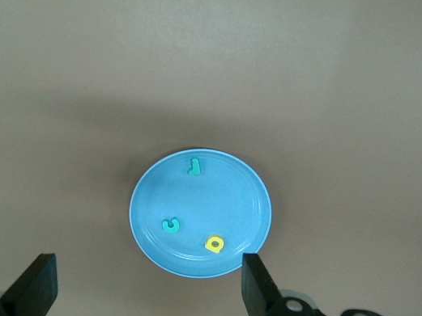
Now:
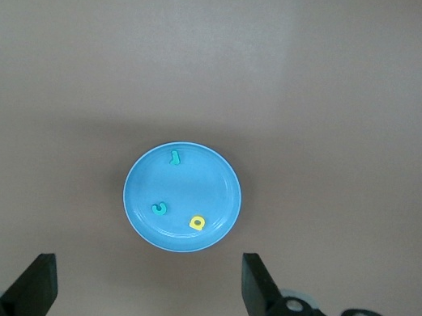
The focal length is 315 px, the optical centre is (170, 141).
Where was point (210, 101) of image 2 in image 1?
[243, 101]
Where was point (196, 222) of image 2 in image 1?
[213, 243]
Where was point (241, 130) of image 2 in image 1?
[277, 139]
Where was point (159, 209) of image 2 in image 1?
[170, 226]
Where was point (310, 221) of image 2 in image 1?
[347, 249]
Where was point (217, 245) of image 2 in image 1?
[235, 270]
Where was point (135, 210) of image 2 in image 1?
[142, 226]
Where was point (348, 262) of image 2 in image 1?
[386, 298]
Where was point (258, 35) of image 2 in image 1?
[310, 23]
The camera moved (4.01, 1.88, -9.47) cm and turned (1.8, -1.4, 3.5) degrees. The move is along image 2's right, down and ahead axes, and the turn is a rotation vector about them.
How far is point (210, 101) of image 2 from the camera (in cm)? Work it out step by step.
In image 1: (243, 101)
Lens distortion: small
Corrected for the turn = (243, 101) rotated by (-1.8, 1.4, -3.5) degrees = (249, 106)
Shift in x = 249 - 210 = 39 px
Pixels from centre = 249 - 170 = 79 px
Depth = (focal length × move right - pixels from centre × move ahead) / shift = (315 × 4.01 - 79 × (-9.47)) / 39 = (1263.15 - (-748.13)) / 39 = 2011.28 / 39 = 51.6 cm
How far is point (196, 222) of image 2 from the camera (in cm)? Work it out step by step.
In image 1: (213, 243)
Lens distortion: small
Corrected for the turn = (213, 243) rotated by (-1.8, 1.4, -3.5) degrees = (228, 251)
Shift in x = 228 - 196 = 32 px
Pixels from centre = 228 - 170 = 58 px
Depth = (focal length × move right - pixels from centre × move ahead) / shift = (315 × 4.01 - 58 × (-9.47)) / 32 = (1263.15 - (-549.26)) / 32 = 1812.41 / 32 = 56.6 cm
